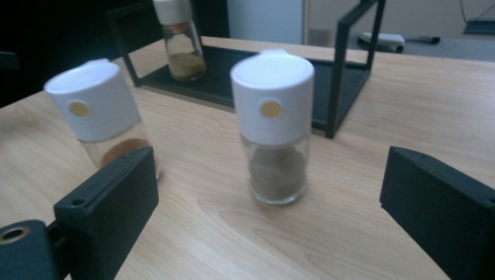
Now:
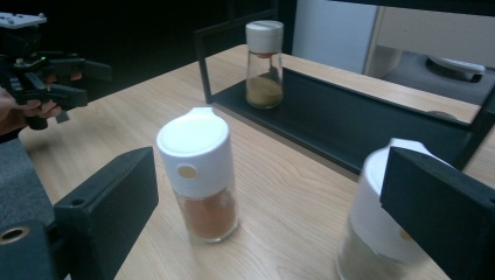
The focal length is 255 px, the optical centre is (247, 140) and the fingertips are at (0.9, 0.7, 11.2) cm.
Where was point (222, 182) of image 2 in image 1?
[124, 120]
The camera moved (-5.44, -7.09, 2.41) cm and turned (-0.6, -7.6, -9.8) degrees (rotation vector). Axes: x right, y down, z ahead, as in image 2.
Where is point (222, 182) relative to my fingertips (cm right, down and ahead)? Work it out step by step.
Match in image 1: (124, 120)
Lens distortion: small
Without the rotation = (124, 120) rotated by (0.6, 7.6, 9.8) degrees = (168, 102)
Shift in y = 102 - 182 = -80 px
Pixels from centre = 102 - 140 = -38 px
Depth = (focal length · move down - pixels from centre · move ahead) / shift = (255 · (-7.09) - (-38) · 2.41) / (-80) = (-1807.95 - (-91.58)) / (-80) = -1716.37 / (-80) = 21.5 cm
Right of the camera = (x - centre x) · depth / focal length = (222 - 247) · 21.5 / 255 = -2.1 cm
Down from the camera = (y - centre y) · depth / focal length = (182 - 140) · 21.5 / 255 = 3.5 cm
Offset = (right, down, depth) - fingertips = (-2.1, 3.5, 21.5) - (0.9, 0.7, 11.2) = (-3.0, 2.8, 10.3) cm
Would closing now pinch that exact spot? no
